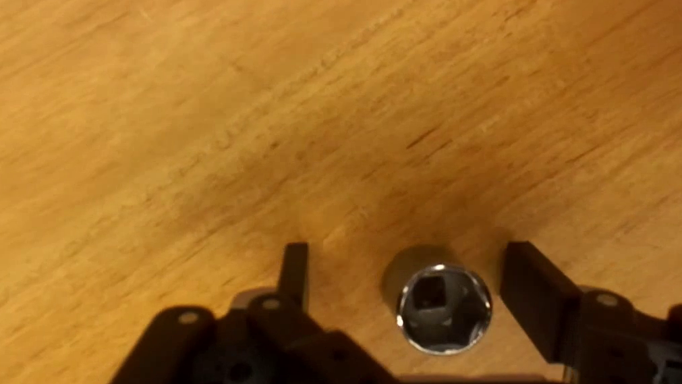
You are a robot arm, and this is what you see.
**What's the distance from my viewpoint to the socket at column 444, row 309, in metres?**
0.146

